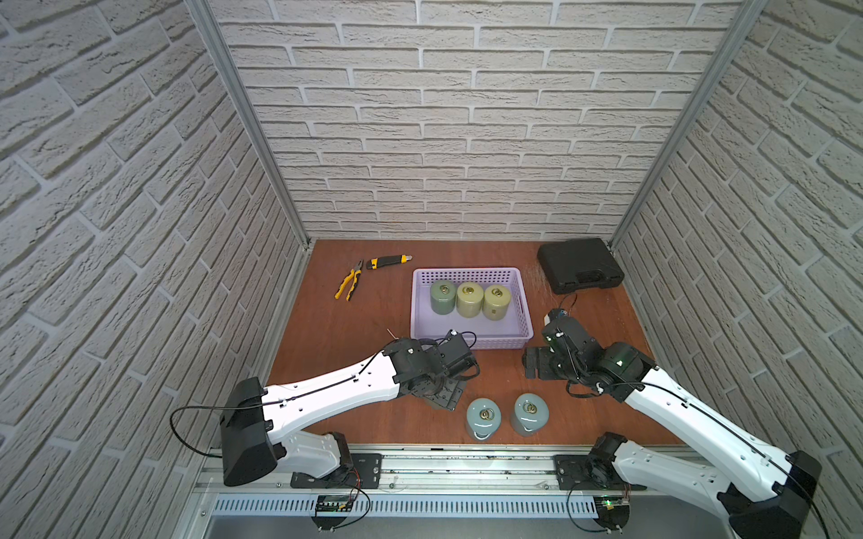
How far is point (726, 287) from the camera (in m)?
0.776
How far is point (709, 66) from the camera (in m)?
0.796
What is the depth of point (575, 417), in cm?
83.7
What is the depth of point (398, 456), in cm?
78.6
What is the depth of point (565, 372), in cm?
61.5
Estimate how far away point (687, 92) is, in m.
0.853
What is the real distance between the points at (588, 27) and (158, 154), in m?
0.940
